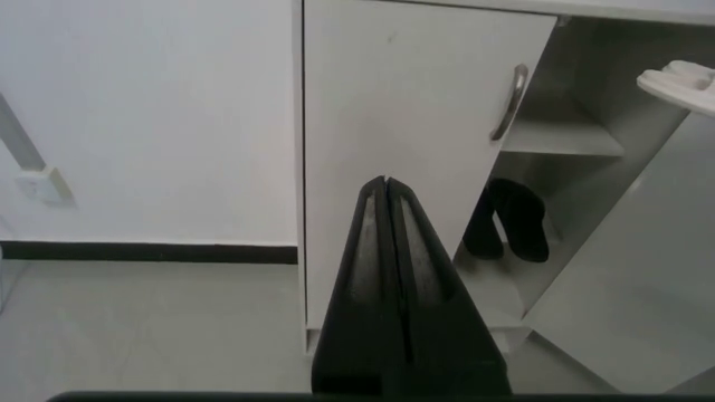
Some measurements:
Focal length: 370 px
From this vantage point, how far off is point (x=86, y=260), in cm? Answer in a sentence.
Relative to the camera, point (x=86, y=260) sits at a depth of 92.1 cm.
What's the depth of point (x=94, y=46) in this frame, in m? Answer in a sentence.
The camera sees point (x=94, y=46) at a depth of 0.583 m.
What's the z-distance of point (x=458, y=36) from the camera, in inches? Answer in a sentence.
The camera sees point (x=458, y=36) at a depth of 13.4 in.
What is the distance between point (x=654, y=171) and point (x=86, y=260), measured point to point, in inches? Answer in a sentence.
Taking depth into account, point (x=654, y=171) and point (x=86, y=260) are 46.7 in apart.
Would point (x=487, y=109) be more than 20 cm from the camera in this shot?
Yes.
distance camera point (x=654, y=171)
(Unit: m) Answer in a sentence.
The camera is separated from point (x=654, y=171) by 0.479 m.
